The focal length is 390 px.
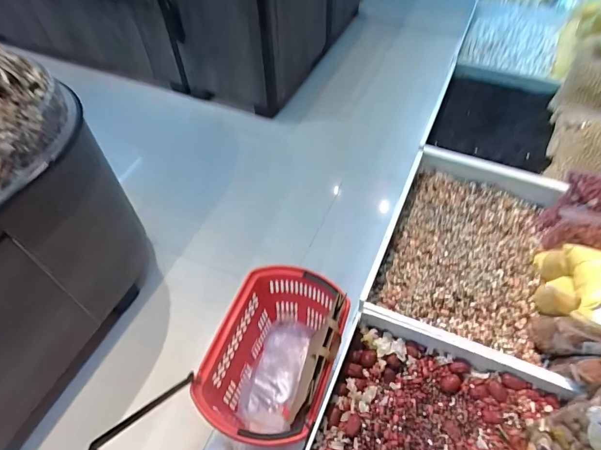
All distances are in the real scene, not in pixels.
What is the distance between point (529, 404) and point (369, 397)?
225mm

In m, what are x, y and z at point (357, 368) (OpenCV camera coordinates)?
(0.088, 0.219, 0.587)

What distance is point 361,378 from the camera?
592 mm

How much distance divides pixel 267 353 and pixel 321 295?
0.919 ft

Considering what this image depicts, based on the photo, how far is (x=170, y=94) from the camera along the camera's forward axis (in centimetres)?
227.9

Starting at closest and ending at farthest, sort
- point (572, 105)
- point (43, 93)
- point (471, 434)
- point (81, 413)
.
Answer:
1. point (471, 434)
2. point (572, 105)
3. point (43, 93)
4. point (81, 413)

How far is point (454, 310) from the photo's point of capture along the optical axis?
0.646m

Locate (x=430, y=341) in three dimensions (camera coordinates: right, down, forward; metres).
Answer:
(0.202, 0.180, 0.592)

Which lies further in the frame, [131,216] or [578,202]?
[131,216]

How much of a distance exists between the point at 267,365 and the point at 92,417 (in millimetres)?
634

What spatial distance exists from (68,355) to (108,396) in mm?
403

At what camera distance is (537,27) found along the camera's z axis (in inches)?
43.24

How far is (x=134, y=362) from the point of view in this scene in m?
1.431

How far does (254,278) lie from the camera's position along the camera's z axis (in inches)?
44.54

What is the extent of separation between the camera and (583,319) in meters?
0.493

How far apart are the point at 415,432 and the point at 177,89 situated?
7.328 feet

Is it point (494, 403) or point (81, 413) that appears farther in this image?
point (81, 413)

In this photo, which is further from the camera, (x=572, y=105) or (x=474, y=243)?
(x=572, y=105)

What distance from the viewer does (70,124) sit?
1.077 meters

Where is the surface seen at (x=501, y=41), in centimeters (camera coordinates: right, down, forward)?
(57.3, -52.2, 108.3)

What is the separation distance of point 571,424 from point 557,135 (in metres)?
0.598

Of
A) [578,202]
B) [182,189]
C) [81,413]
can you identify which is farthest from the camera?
[182,189]

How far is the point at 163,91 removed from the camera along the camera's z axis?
2307 mm
